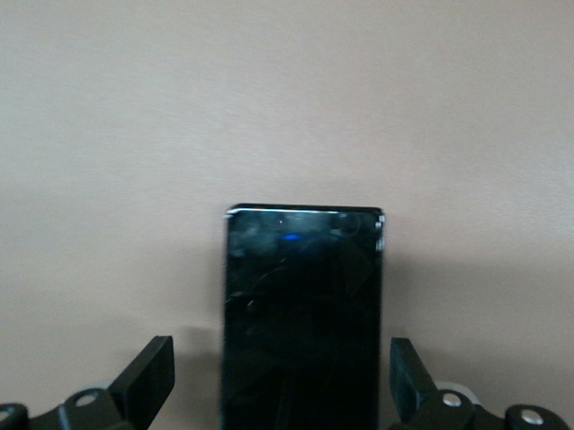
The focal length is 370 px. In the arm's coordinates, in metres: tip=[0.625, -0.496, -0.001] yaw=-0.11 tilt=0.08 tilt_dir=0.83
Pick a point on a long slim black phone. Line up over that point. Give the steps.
Long slim black phone: pixel (303, 316)
Going straight down, the gripper lands at: (283, 345)
Error right in the image ≈ 0.009 m
Error up in the image ≈ 0.015 m
Image right, in the arm's axes = (cos(yaw), sin(yaw)) = (cos(-0.11), sin(-0.11)) = (0.994, -0.110)
Image up, in the arm's axes = (-sin(yaw), cos(yaw)) = (0.110, 0.994)
Move = error right × image right + error up × image up = 0.009 × (0.994, -0.110) + 0.015 × (0.110, 0.994) = (0.011, 0.014) m
Goal = tip + move = (0.625, -0.496) + (0.011, 0.014) = (0.636, -0.482) m
Distance to move = √(0.011² + 0.014²) = 0.018 m
Lined up to begin with (within 0.02 m)? 0.018 < 0.02, so yes
